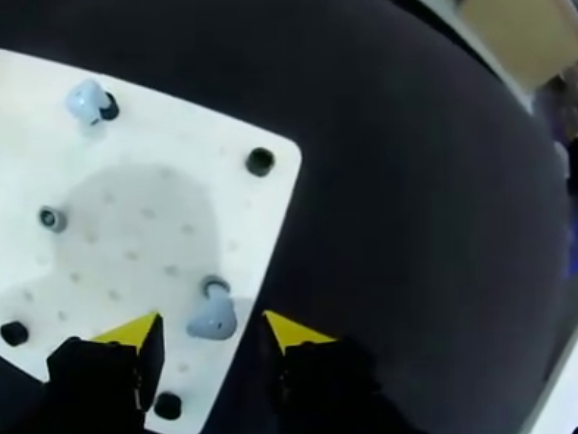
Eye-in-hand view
Q1. How far from the camera would you say the pale-blue earbud at [211, 308] is, in centimetres? Format: JSON
A1. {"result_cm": 10.5}

Q2. Estimate the camera's range to point [469, 225]. Measure in centimetres. Format: JSON
A2. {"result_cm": 19.9}

Q3. please estimate depth for point [247, 352]
Measure in centimetres. Format: JSON
A3. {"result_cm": 14.0}

